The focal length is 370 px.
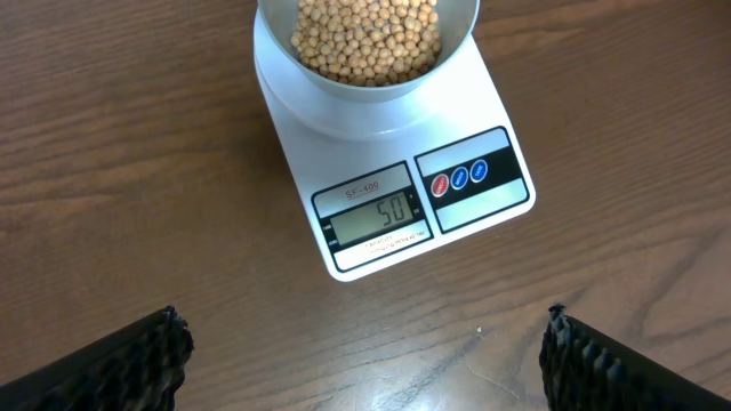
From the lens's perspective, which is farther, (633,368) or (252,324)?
(252,324)

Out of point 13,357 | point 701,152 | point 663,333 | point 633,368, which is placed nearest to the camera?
point 633,368

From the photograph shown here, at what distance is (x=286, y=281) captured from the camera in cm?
25.5

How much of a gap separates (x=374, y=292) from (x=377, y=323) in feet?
0.069

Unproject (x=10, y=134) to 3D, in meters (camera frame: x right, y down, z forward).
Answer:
(-0.250, -0.051, 0.256)

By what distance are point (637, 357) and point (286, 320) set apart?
0.711ft

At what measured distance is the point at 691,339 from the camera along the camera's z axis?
269 millimetres

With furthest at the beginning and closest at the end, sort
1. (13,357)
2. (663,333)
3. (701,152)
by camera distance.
(701,152) → (663,333) → (13,357)

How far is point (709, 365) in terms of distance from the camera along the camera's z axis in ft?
0.874

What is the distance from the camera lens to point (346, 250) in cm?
24.4

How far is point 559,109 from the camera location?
28.9cm

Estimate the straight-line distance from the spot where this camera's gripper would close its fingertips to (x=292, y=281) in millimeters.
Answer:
169

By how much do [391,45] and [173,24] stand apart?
17.2 cm

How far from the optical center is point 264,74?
0.232 metres

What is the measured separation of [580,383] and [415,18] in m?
0.213

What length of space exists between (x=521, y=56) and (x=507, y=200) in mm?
122

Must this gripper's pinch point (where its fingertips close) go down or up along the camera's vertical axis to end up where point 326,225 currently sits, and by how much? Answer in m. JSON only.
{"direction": "up", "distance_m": 0.021}

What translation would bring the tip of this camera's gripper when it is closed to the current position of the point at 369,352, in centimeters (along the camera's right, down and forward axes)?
(0.1, 6.6, 15.7)

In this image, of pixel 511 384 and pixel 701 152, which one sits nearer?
pixel 511 384

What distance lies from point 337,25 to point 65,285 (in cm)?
24.6

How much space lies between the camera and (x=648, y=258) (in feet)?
0.905

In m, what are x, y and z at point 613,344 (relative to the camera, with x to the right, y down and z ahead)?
(0.050, 0.028, 0.074)

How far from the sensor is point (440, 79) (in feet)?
0.818

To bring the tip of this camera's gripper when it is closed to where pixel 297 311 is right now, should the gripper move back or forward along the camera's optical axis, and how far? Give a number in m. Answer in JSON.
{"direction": "forward", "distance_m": 0.158}

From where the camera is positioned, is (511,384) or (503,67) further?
(503,67)

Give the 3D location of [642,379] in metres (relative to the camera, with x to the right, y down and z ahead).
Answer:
(0.047, 0.030, 0.063)

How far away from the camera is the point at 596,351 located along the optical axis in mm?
75
